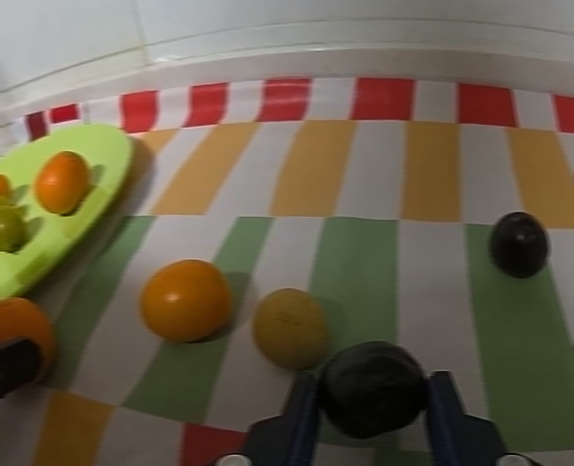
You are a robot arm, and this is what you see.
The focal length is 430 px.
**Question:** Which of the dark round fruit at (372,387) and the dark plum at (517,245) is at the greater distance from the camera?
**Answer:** That would be the dark plum.

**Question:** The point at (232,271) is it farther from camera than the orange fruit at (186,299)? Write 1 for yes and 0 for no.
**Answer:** 1

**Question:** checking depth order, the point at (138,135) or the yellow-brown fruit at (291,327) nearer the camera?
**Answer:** The yellow-brown fruit at (291,327), it seems.

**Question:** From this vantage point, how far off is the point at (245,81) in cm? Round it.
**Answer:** The depth is 33 centimetres.

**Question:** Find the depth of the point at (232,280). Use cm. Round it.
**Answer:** The point at (232,280) sits about 19 centimetres away.

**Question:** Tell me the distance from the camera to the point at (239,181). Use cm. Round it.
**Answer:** 25 centimetres from the camera.

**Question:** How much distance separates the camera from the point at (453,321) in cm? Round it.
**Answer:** Estimated at 16 centimetres.

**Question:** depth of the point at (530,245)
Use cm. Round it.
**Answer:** 15 centimetres or so.

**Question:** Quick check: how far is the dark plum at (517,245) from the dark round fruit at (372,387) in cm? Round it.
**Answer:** Around 10 centimetres.

